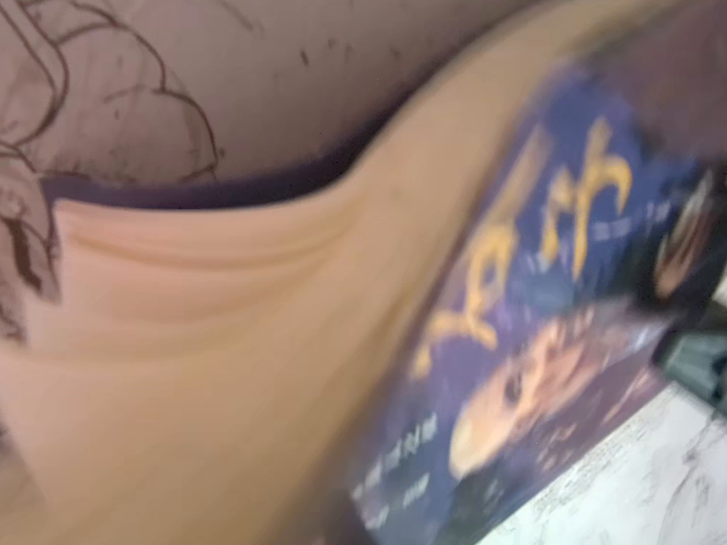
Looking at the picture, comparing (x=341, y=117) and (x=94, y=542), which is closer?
(x=94, y=542)

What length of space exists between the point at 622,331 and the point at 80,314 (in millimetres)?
153

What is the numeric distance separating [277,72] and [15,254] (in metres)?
0.06

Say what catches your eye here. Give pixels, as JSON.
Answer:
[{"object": "pages", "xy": [195, 345]}]

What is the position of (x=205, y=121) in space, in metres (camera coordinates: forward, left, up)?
(0.084, 0.029, 0.026)

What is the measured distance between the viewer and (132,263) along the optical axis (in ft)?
0.26

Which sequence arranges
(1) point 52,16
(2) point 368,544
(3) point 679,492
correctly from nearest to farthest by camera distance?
(1) point 52,16
(2) point 368,544
(3) point 679,492

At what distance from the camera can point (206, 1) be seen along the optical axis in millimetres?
77

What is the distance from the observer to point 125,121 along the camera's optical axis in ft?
0.24

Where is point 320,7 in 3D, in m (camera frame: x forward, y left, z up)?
(0.094, 0.009, 0.049)

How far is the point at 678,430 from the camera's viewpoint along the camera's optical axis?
352mm

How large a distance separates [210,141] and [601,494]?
0.948 ft

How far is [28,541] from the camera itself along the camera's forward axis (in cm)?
8.4

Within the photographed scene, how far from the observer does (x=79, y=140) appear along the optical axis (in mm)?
69

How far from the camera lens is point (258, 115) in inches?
3.60

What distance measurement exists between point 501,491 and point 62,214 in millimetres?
143

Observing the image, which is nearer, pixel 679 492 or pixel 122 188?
pixel 122 188

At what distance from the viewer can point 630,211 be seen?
5.69 inches
